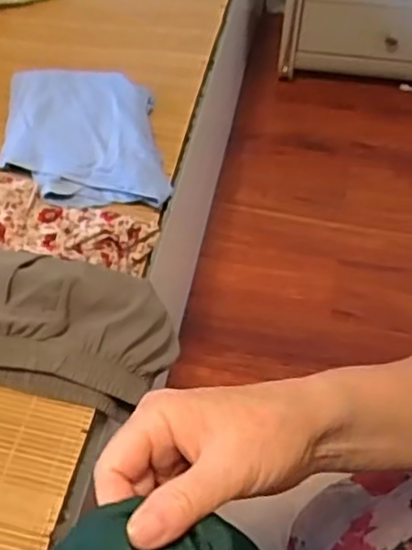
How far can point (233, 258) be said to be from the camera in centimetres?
142.4

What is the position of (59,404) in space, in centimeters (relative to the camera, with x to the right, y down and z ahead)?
(-16.5, 14.5, 75.1)

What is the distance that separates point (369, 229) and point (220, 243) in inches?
12.77

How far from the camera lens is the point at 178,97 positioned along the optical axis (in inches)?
42.21

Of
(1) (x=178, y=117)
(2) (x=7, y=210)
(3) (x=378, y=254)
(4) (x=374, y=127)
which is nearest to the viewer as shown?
(2) (x=7, y=210)

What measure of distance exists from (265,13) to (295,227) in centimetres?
83.7

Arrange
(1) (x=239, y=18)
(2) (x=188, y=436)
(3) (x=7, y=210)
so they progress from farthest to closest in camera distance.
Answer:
(1) (x=239, y=18)
(3) (x=7, y=210)
(2) (x=188, y=436)

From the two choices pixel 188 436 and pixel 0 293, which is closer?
pixel 188 436

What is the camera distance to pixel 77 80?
1049 millimetres

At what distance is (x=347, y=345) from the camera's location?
1317 mm

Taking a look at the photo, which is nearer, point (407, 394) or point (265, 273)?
point (407, 394)

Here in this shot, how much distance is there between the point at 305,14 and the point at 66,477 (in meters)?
1.240

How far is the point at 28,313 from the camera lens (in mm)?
757

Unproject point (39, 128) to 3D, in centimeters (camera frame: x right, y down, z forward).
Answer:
(-23.8, -21.0, 95.1)

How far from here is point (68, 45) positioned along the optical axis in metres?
1.168

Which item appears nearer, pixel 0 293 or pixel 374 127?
pixel 0 293

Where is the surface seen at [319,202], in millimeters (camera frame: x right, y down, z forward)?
(249, -160, 1517)

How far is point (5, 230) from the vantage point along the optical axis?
84.4 cm

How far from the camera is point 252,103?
1.796 m

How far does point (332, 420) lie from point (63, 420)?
45.6cm

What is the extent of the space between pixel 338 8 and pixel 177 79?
62.8 cm

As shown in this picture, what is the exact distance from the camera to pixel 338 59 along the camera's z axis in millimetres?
1678

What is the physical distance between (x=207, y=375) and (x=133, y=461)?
93.3cm
